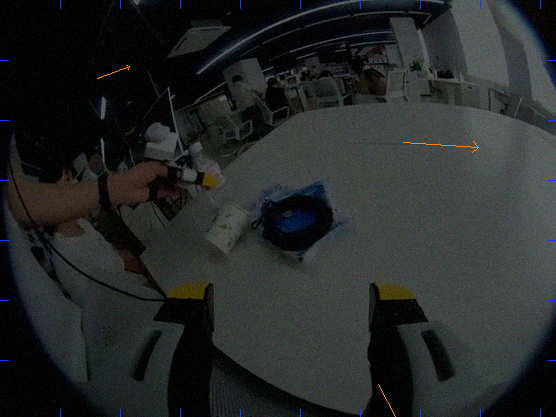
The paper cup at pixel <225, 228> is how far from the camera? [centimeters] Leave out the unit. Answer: 29.6
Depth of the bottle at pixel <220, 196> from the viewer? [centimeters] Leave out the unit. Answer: 42.6
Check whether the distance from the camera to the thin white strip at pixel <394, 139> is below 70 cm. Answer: yes
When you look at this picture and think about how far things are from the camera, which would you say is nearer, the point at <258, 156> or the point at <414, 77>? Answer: point at <258, 156>
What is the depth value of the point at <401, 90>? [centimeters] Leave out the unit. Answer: 174.6
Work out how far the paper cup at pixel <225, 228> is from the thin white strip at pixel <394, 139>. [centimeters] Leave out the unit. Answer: 49.3
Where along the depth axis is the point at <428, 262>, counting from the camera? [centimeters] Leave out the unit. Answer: 17.2
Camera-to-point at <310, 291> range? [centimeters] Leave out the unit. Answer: 21.1
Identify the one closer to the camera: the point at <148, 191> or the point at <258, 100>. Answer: point at <148, 191>
